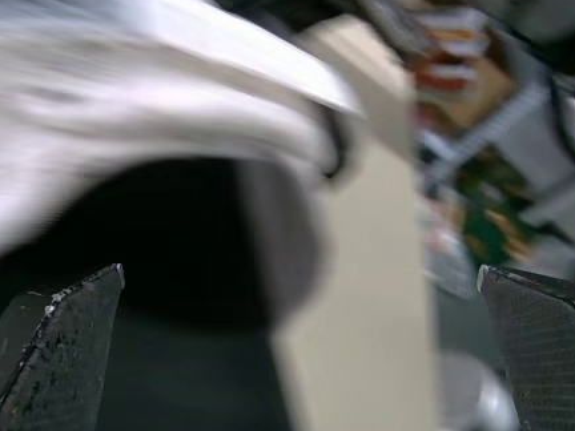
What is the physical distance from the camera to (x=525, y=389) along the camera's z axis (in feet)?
0.291

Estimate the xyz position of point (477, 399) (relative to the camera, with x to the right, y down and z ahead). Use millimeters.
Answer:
(146, 142, 403)

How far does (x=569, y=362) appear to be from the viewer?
76mm

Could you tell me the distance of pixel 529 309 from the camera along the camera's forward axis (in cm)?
8.8

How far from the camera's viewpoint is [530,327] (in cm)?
8.8

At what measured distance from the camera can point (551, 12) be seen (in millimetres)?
254

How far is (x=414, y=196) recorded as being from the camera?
1.000 feet

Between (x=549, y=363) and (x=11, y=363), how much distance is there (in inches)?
3.03

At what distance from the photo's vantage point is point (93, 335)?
8.4cm

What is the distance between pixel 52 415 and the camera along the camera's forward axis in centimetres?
6.6

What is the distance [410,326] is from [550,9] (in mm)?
161

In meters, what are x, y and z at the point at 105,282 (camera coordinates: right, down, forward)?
(-0.034, 0.012, 0.094)

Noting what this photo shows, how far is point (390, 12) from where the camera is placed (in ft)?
0.614

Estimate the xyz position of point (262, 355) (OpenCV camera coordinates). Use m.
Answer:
(-0.008, 0.047, 0.173)
